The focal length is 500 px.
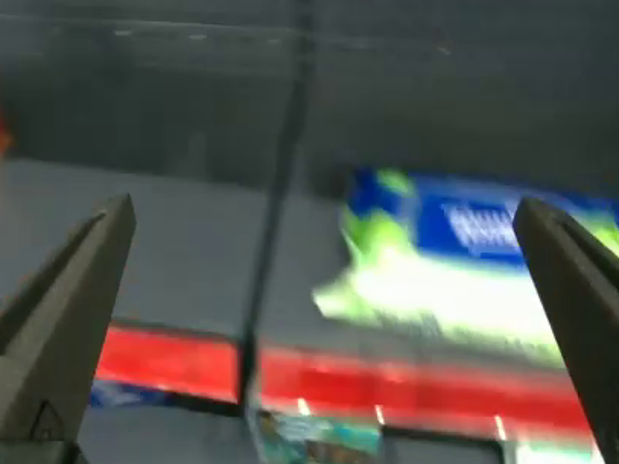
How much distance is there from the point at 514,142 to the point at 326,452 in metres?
0.381

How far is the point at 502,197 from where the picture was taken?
333 millimetres

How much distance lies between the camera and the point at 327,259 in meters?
0.361

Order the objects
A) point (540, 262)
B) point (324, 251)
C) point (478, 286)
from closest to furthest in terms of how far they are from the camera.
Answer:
point (540, 262), point (478, 286), point (324, 251)

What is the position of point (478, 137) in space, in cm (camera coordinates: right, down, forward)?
(15.0, -8.5, 45.3)

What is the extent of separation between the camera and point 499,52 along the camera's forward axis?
1.542 ft

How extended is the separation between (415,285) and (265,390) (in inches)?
4.61

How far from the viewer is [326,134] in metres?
0.452

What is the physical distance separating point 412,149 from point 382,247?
164 mm

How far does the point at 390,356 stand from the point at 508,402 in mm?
78

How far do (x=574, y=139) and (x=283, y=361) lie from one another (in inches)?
13.08

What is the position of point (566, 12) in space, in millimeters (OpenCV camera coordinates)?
(221, -189, 436)

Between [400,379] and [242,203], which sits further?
[242,203]

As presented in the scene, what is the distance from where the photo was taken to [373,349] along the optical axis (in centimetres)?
31.5

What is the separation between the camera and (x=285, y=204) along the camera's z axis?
1.295 ft

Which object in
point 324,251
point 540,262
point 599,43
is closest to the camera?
point 540,262

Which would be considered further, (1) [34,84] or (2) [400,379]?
(1) [34,84]

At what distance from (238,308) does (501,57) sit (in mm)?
344

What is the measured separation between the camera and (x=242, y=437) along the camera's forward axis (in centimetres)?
67.2

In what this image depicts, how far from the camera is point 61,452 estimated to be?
6.1 centimetres

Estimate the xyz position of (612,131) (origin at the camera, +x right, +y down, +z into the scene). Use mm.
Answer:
(273, -91, 461)

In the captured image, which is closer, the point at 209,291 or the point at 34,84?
the point at 209,291

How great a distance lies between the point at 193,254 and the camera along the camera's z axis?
1.188ft
